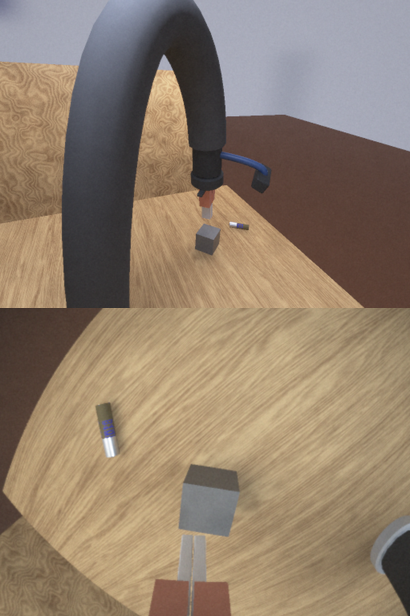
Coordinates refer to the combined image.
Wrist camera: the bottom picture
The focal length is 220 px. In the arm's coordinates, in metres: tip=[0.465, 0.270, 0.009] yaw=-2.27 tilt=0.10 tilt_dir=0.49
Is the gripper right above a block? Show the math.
Block: pixel (208, 500)
Where the gripper would land: (198, 519)
Gap right in the picture ≈ 0.007 m
Gap up in the picture ≈ 0.019 m
Picture right, in the arm's axes = (cos(yaw), sin(yaw)) = (cos(-2.27), sin(-2.27)) = (-0.644, -0.765)
Picture up, in the arm's axes = (-sin(yaw), cos(yaw)) = (0.765, -0.644)
Move = gap right * picture right + gap up * picture up = 0.007 * (-0.644, -0.765) + 0.019 * (0.765, -0.644) = (0.010, -0.018) m
Target = tip + move = (0.465, 0.270) + (0.010, -0.018) = (0.475, 0.252) m
Length of the move = sqrt(0.010^2 + (-0.018)^2) = 0.021 m
Lined up (within 0.02 m)? 0.021 >= 0.02, so no
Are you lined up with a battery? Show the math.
Battery: pixel (107, 430)
Where the gripper would land: (198, 519)
Gap right in the picture ≈ -0.088 m
Gap up in the picture ≈ 0.063 m
Picture right, in the arm's axes = (cos(yaw), sin(yaw)) = (cos(-2.27), sin(-2.27)) = (-0.644, -0.765)
Picture up, in the arm's axes = (-sin(yaw), cos(yaw)) = (0.765, -0.644)
Move = gap right * picture right + gap up * picture up = -0.088 * (-0.644, -0.765) + 0.063 * (0.765, -0.644) = (0.105, 0.027) m
Target = tip + move = (0.465, 0.270) + (0.105, 0.027) = (0.570, 0.297) m
Length of the move = sqrt(0.105^2 + 0.027^2) = 0.108 m
Lined up (within 0.02 m)? 0.108 >= 0.02, so no
